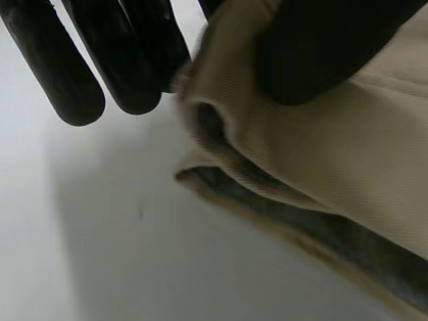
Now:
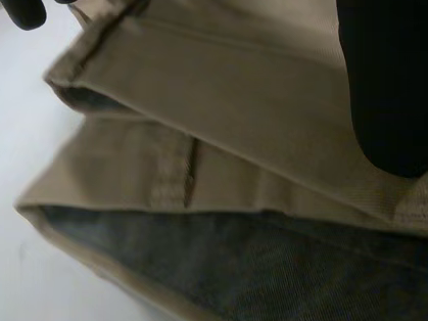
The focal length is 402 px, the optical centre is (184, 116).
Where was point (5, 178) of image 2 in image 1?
[114, 128]
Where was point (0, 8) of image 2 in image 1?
out of view
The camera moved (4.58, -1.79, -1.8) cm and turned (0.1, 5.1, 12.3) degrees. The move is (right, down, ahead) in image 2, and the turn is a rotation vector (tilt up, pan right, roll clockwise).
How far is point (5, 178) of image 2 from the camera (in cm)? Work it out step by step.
Match in image 1: (114, 128)
Lens distortion: small
With the camera's turn undone = (114, 128) rotated by (-0.1, -5.1, -12.3) degrees = (81, 148)
Parallax in x = 81 - 5 = 76 px
Pixels from centre = 81 - 184 = -103 px
Depth = (focal length × move right - pixels from centre × move ahead) / parallax = (402 × 4.58 - (-103) × (-1.8)) / 76 = (1841.16 - 185.4) / 76 = 1655.76 / 76 = 21.8 cm
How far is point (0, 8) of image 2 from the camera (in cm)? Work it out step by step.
Match in image 1: out of view, so can't triangulate
Depth ≈ 59.2 cm
